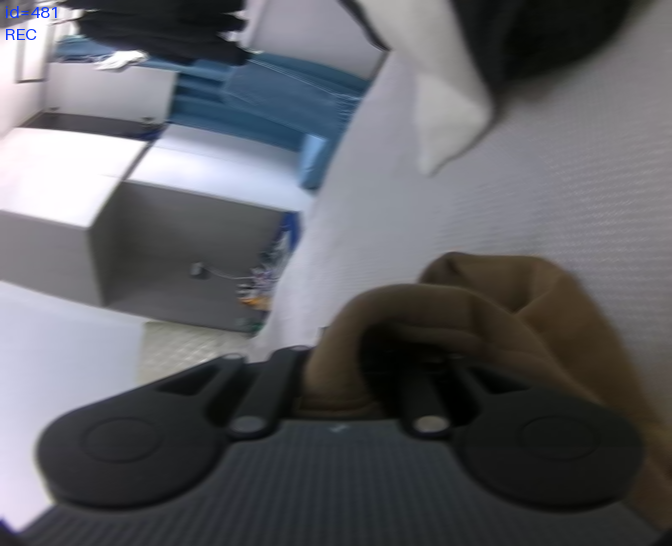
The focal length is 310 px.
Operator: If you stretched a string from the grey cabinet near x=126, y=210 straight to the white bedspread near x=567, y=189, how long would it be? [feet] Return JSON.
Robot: {"result_ft": 5.3}
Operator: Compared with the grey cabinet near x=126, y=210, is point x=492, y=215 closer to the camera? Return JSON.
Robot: {"result": true}
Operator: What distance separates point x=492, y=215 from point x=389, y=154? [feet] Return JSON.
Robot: {"result_ft": 0.7}
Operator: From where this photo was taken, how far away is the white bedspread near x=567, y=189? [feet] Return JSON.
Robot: {"result_ft": 0.5}
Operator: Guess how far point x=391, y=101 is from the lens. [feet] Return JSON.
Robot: {"result_ft": 1.3}
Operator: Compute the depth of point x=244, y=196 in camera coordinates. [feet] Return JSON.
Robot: {"result_ft": 4.6}
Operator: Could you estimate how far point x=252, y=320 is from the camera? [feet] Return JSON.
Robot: {"result_ft": 4.8}
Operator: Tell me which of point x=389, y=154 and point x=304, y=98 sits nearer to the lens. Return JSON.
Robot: {"result": "point x=389, y=154"}
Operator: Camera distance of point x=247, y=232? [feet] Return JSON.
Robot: {"result_ft": 4.9}
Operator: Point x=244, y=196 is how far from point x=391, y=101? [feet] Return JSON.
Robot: {"result_ft": 3.8}
